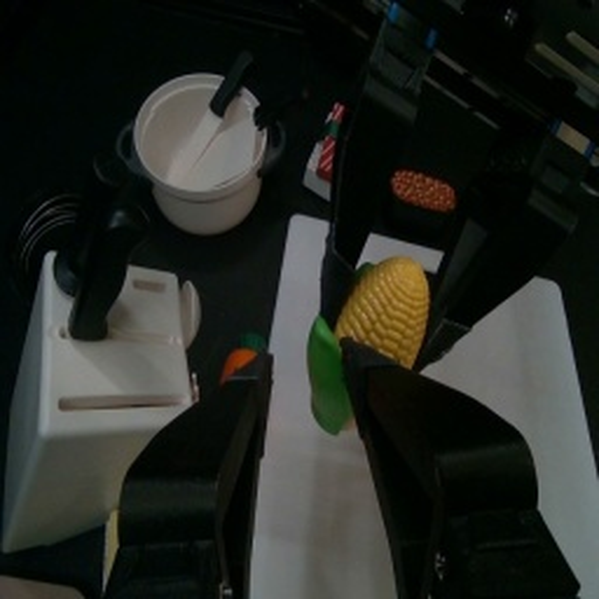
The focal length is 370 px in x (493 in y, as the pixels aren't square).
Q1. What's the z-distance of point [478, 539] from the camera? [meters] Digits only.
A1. 0.068

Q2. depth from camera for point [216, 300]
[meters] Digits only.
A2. 0.303

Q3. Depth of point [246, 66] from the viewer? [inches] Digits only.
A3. 12.6

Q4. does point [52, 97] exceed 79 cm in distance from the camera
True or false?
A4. False.

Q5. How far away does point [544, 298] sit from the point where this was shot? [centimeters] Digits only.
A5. 34.1

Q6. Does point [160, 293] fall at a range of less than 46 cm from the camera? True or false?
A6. True.

